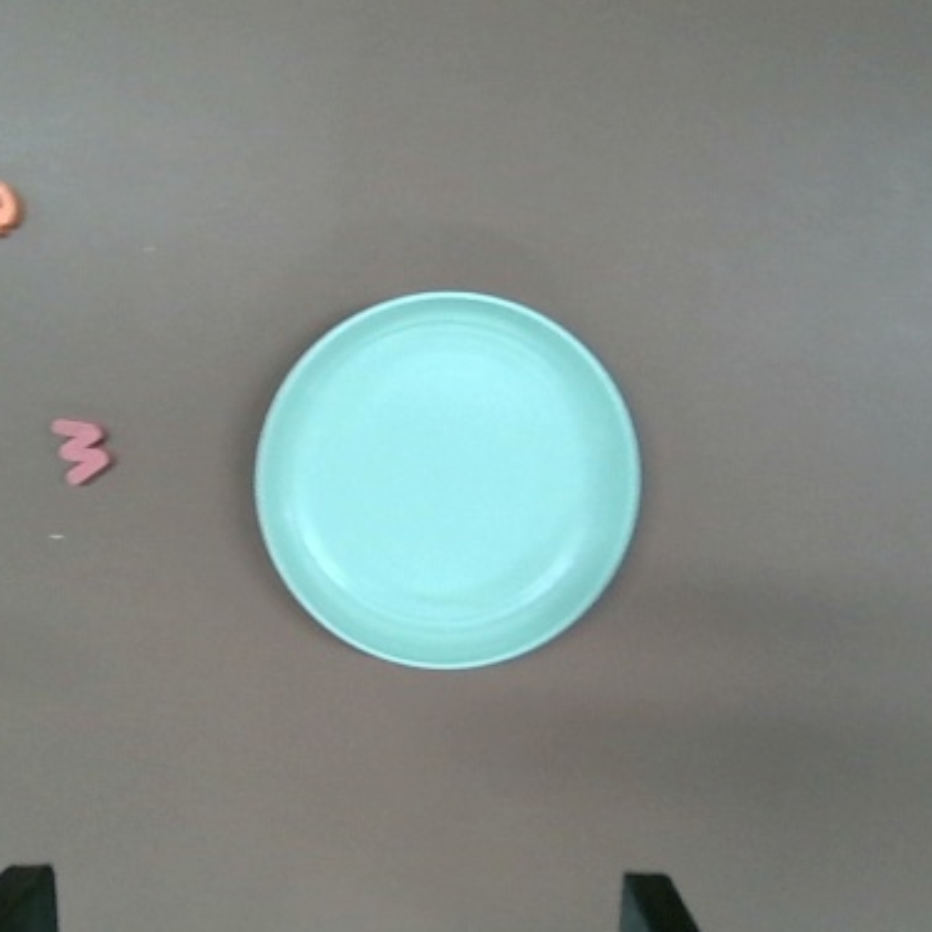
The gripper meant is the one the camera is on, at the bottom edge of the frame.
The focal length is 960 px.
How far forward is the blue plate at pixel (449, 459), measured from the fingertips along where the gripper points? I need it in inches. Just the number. 14.2
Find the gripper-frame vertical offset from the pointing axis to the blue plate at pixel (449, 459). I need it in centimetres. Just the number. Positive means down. -6.4
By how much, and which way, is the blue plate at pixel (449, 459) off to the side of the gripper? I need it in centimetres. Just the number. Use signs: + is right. 3.5
